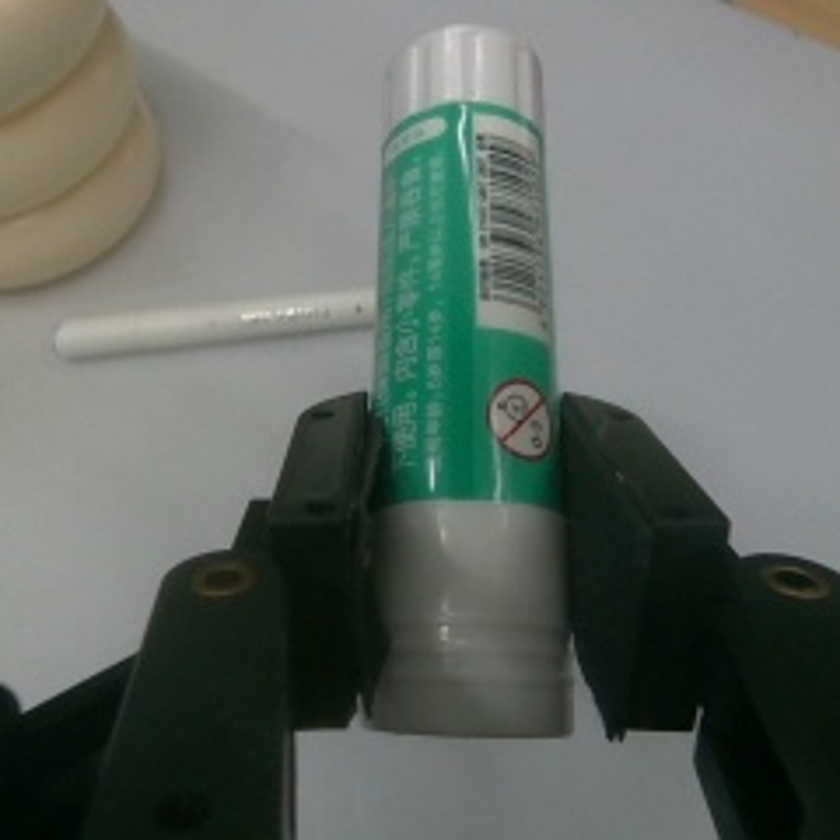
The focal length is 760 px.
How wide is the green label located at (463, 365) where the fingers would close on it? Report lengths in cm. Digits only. 2.3
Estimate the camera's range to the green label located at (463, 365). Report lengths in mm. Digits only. 96
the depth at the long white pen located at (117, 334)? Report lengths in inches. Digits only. 9.4
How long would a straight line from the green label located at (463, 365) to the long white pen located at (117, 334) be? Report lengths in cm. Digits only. 17.3
